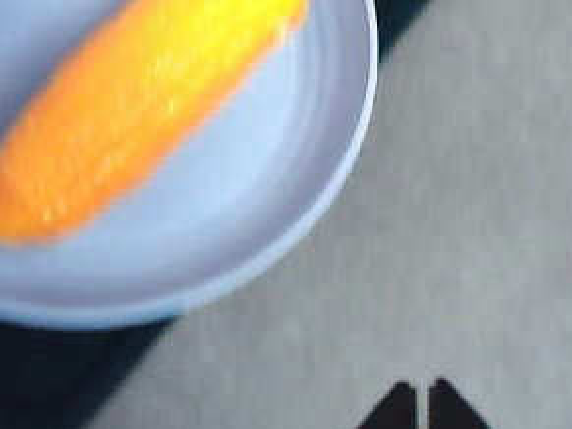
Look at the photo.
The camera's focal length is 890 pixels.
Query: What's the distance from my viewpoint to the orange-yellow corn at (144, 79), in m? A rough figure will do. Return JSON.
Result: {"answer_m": 0.32}
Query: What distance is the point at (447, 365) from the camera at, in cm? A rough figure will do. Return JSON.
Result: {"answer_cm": 35}
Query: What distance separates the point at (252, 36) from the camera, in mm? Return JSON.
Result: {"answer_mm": 327}
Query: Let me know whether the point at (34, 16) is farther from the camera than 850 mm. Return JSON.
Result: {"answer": false}
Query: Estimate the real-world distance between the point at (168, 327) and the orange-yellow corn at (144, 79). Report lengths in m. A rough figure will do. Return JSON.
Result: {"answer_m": 0.09}
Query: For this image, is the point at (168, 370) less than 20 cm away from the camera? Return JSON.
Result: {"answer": false}
